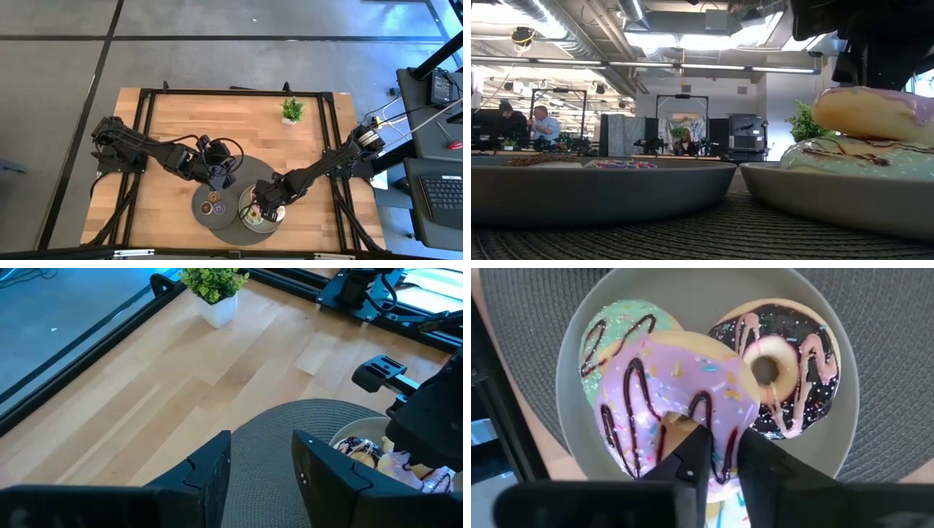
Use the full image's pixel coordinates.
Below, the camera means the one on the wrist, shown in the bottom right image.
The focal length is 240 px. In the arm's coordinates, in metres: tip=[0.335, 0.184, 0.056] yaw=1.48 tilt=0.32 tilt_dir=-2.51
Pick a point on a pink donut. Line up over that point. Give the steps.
Pink donut: at (677, 405)
Where the gripper would land: (725, 437)
Gap right in the picture: about -0.018 m
Gap up in the picture: about 0.016 m
Picture right, in the arm's axes = (cos(yaw), sin(yaw)) = (cos(1.48), sin(1.48)) = (0.091, 0.996)
Picture up, in the arm's axes = (-sin(yaw), cos(yaw)) = (-0.996, 0.091)
Move = gap right * picture right + gap up * picture up = -0.018 * (0.091, 0.996) + 0.016 * (-0.996, 0.091) = (-0.018, -0.016) m
Target = tip + move = (0.335, 0.184) + (-0.018, -0.016) = (0.317, 0.168) m
Length of the move = sqrt((-0.018)^2 + (-0.016)^2) = 0.024 m
Already lined up (within 0.02 m)? 0.024 >= 0.02, so no
